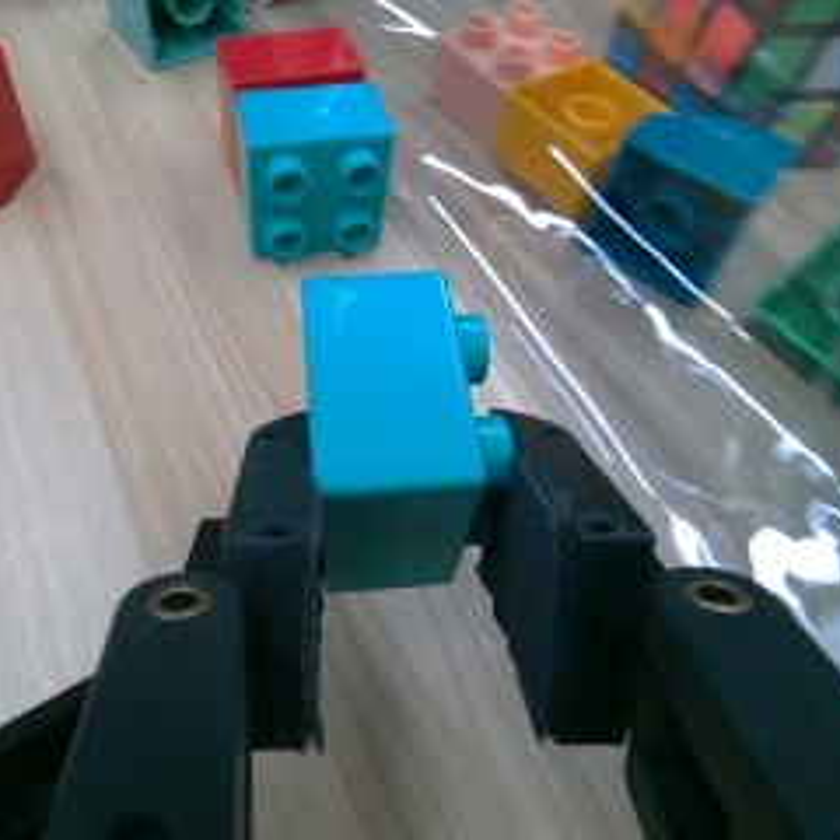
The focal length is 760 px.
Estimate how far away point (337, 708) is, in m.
0.12
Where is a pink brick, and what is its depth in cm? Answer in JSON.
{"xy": [505, 47], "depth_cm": 19.5}
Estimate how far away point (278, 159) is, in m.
0.16
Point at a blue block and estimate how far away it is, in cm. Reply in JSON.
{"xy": [411, 456], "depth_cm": 8.6}
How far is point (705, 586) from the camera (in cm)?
7.0
